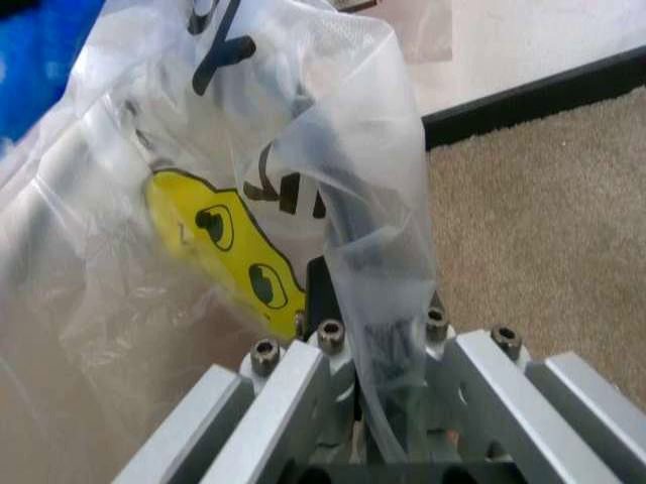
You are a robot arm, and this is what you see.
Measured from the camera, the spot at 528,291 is 37.5 centimeters away.
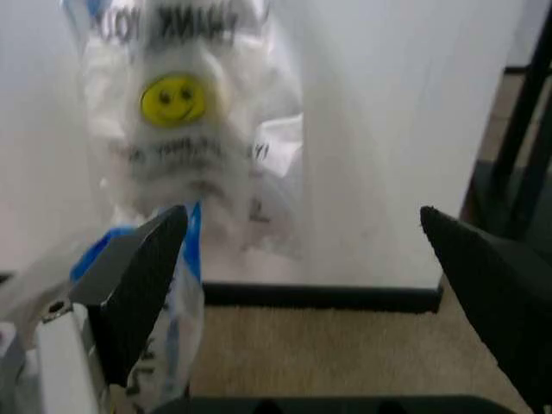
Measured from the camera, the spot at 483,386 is 50.7 centimeters away.
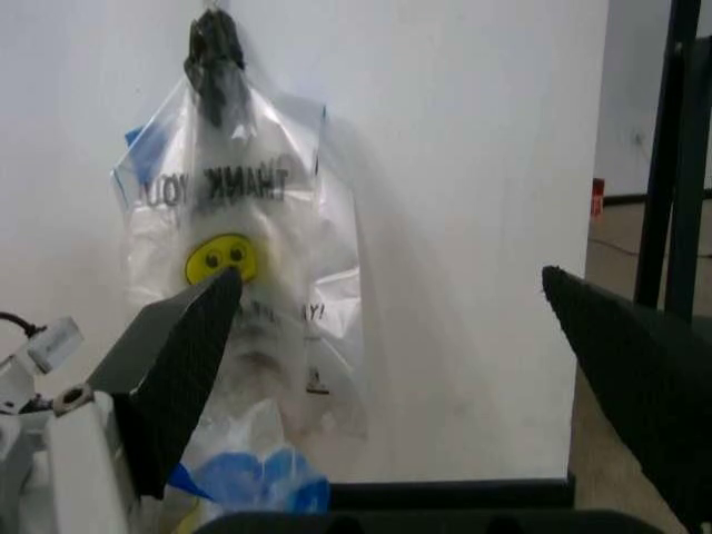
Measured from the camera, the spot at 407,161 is 50.5 centimeters away.
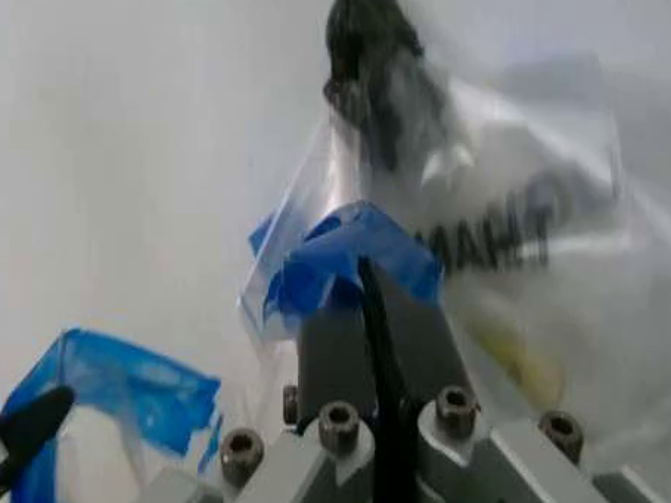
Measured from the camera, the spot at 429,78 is 35.1 centimeters away.
